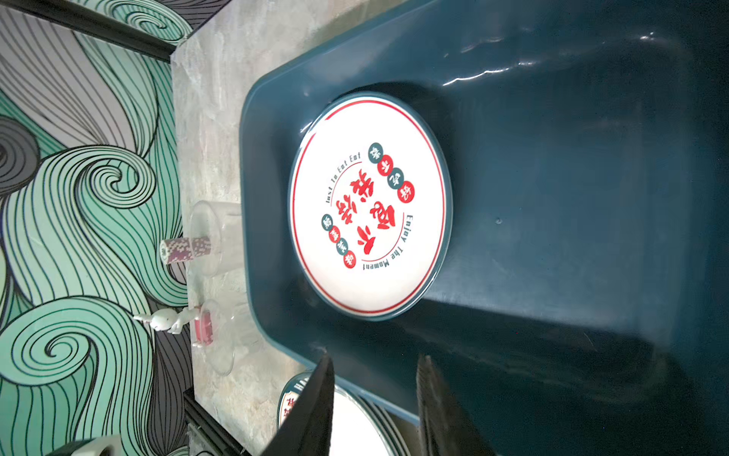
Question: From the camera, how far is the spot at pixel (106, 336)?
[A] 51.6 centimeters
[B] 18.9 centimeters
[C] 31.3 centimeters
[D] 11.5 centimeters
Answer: A

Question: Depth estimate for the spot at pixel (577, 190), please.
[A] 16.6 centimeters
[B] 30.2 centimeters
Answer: A

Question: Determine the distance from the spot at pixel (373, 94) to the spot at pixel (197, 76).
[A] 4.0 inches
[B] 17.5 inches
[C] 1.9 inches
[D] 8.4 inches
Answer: B

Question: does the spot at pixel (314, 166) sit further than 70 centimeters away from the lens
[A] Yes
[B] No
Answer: B

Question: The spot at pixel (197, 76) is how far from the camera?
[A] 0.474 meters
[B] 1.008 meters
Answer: A

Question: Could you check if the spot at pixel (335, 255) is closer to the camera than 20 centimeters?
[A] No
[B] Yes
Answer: A

